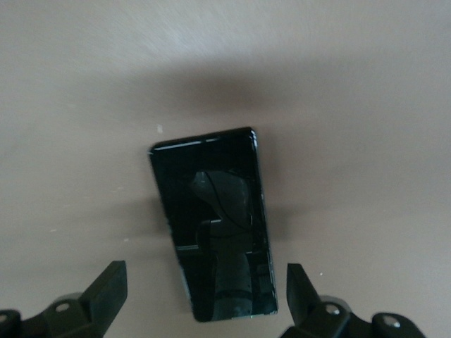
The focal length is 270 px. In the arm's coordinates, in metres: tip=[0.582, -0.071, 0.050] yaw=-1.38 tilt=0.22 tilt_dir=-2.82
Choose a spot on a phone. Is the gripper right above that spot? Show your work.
Phone: at (207, 174)
Going straight down, the gripper lands at: (210, 232)
Offset right in the image: about 0.000 m
Offset up in the image: about 0.046 m
Image right, in the arm's axes = (cos(yaw), sin(yaw)) = (cos(-1.38), sin(-1.38)) = (0.190, -0.982)
Image up, in the arm's axes = (-sin(yaw), cos(yaw)) = (0.982, 0.190)
Move = offset right * image right + offset up * image up = 0.000 * (0.190, -0.982) + 0.046 * (0.982, 0.190) = (0.045, 0.009) m
New position = tip + move = (0.582, -0.071) + (0.045, 0.009) = (0.627, -0.062) m
Distance to move = sqrt(0.045^2 + 0.009^2) = 0.046 m
Lined up (within 0.02 m)? 0.046 >= 0.02, so no
